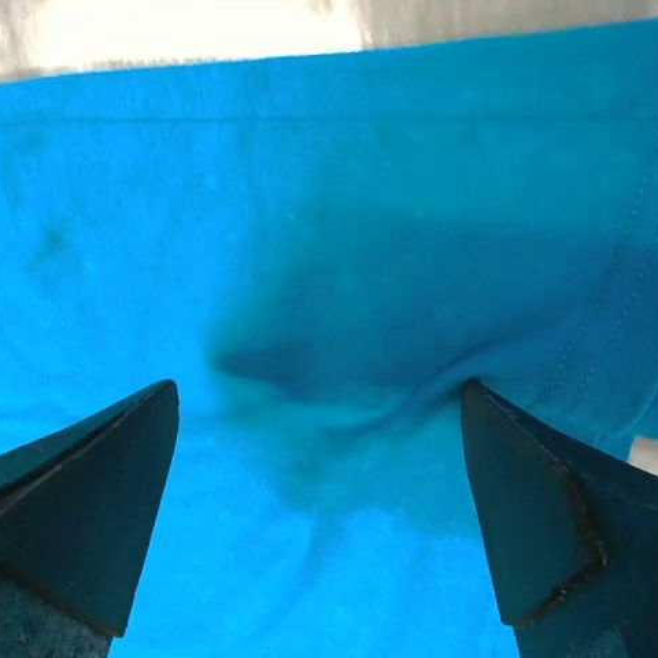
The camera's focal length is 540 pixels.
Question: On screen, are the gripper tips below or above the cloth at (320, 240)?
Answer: below

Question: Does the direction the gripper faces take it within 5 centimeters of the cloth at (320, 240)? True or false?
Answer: true

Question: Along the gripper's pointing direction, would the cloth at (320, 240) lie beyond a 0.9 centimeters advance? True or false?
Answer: true

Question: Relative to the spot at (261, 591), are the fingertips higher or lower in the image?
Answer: higher

